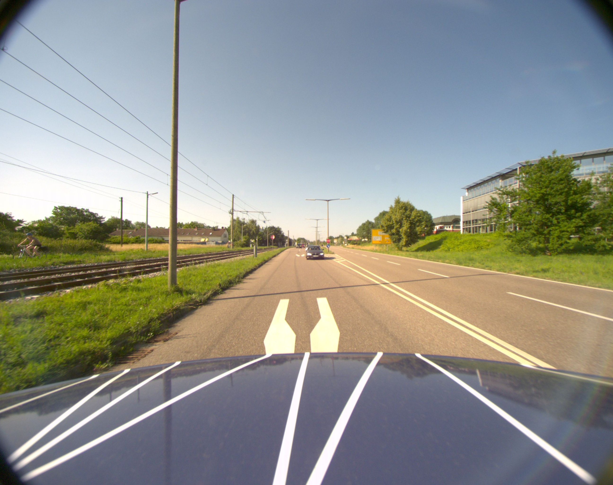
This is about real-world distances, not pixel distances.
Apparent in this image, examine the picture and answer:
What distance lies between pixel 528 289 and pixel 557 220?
24.5 meters

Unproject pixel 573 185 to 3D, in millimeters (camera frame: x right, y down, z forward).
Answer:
(23099, -5127, 18722)

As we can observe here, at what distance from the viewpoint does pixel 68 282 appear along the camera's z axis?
7.09 m

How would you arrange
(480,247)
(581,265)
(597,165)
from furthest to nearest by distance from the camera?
(597,165) > (480,247) > (581,265)

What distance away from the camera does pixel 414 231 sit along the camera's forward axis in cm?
3638

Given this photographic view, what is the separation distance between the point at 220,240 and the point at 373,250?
5526 cm

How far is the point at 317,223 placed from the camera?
6342cm

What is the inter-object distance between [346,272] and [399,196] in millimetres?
31488

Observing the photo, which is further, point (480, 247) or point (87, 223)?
point (87, 223)

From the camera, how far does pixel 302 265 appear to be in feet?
56.2

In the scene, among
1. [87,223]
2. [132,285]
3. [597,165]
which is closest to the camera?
[132,285]

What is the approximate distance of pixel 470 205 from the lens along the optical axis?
2110 inches

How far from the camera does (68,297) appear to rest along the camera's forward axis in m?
5.29

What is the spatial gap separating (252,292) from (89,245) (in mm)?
28216

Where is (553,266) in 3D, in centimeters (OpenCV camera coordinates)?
(1494, 131, 1308)

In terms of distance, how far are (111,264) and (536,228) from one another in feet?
110

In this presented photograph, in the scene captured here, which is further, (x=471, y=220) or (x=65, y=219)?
(x=65, y=219)

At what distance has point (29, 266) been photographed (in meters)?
9.73

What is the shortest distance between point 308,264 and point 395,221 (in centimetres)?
2406

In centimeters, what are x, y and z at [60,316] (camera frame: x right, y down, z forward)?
(-446, 128, 389)

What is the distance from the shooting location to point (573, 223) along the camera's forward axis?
59.5 feet

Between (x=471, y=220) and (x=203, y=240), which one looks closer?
(x=471, y=220)

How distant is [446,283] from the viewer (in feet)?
29.4
